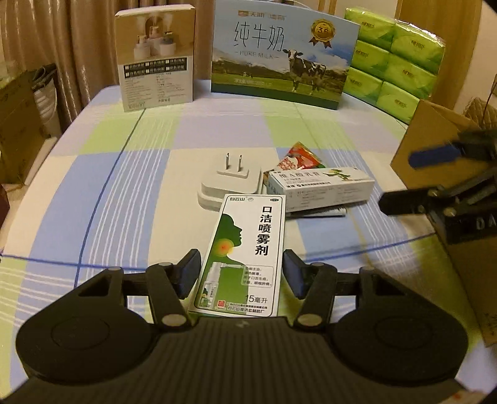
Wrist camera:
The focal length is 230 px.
**Checking: how far is the brown cardboard carton located at (420,132) from the long white ointment box located at (323,188)? Answer in a sentence.**
The straight-line distance between the brown cardboard carton located at (420,132) and the long white ointment box located at (323,188) is 196 millimeters.

**Distance from camera: which is greater, the red snack sachet or the green-and-white throat spray box located at (245,252)? Answer in a sentence.**
Of the red snack sachet and the green-and-white throat spray box located at (245,252), the one farther from the camera is the red snack sachet.

**how wide would u say the long white ointment box located at (323,188) is
Answer in a sentence.**
The long white ointment box located at (323,188) measures 43 millimeters across.

